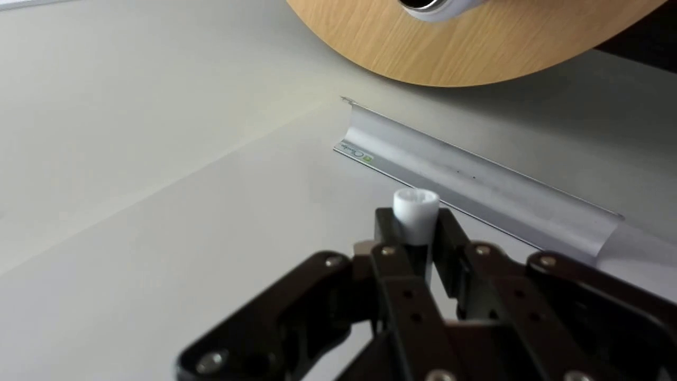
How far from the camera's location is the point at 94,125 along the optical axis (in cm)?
50.0

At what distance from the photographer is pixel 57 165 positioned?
431mm

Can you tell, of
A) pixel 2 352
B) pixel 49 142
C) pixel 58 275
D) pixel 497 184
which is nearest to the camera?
pixel 2 352

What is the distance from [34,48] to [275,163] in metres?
0.519

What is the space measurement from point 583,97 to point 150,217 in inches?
31.43

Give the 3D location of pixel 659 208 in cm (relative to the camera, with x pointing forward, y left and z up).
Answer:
(50.5, -41.5, -2.2)

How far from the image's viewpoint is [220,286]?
31.9 cm

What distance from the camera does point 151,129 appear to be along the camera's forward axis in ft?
1.662

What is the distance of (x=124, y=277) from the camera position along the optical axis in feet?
1.029

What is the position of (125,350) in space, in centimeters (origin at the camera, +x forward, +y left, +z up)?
(27.1, 15.1, -11.1)

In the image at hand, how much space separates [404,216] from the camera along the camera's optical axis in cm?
15.6

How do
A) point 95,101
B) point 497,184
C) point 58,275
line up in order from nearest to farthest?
1. point 58,275
2. point 497,184
3. point 95,101

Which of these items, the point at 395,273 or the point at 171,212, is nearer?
the point at 395,273

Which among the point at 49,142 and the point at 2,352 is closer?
the point at 2,352

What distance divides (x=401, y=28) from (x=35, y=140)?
20.92 inches

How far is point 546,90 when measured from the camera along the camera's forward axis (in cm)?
76.7

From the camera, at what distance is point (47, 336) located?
271 mm

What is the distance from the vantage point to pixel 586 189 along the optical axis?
1.716ft

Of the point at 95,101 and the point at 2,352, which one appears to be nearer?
the point at 2,352

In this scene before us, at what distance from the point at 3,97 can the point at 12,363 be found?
0.435 meters

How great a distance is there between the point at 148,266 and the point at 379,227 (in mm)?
251

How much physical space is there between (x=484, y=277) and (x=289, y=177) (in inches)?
13.56

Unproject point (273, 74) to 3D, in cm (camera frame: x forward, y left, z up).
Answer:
(67.5, 11.7, 20.3)
